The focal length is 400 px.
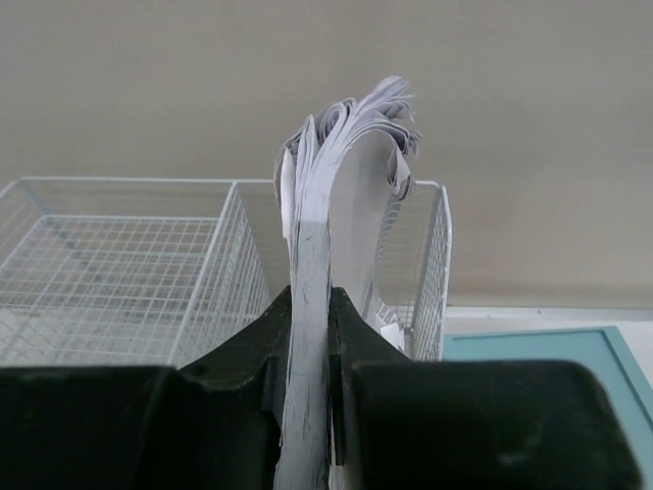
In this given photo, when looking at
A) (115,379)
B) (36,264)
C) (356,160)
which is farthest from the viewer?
(36,264)

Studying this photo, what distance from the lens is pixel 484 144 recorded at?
1.174ft

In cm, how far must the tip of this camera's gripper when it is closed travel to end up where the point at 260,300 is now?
31.1

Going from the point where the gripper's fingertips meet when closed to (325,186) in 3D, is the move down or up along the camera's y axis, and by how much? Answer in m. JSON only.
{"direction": "up", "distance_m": 0.038}

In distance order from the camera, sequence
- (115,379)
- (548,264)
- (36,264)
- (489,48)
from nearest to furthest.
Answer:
(115,379), (489,48), (36,264), (548,264)

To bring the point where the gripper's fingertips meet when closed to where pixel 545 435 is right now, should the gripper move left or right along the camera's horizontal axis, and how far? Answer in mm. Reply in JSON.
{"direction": "right", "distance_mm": 22}

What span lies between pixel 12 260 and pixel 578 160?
0.553 metres

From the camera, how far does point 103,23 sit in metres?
0.294

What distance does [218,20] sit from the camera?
28.8cm

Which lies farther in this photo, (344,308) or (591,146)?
(591,146)

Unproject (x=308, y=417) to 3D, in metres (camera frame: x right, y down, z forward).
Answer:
(-0.005, 0.041, 0.098)

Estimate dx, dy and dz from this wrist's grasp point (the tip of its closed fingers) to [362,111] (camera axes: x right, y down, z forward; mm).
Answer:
(19, -70, 4)

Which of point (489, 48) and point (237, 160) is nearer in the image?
point (489, 48)

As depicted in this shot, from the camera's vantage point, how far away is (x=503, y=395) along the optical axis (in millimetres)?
32

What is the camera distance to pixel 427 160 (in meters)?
0.375

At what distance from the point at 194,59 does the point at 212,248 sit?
14.9 centimetres

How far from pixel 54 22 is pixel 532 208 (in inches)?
17.78

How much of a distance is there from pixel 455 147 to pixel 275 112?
163 millimetres

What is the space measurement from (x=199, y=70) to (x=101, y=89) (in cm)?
9.0

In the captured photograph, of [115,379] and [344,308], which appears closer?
[115,379]

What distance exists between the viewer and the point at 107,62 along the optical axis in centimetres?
31.6

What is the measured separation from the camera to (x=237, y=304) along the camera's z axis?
36.5 centimetres

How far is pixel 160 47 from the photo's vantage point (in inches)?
12.00

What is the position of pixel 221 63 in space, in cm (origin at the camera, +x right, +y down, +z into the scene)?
(-8.5, -14.7, 31.2)

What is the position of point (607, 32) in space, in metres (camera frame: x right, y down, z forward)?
(0.197, -0.155, 0.281)

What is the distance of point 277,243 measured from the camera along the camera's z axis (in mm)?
433

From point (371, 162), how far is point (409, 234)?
0.266 m
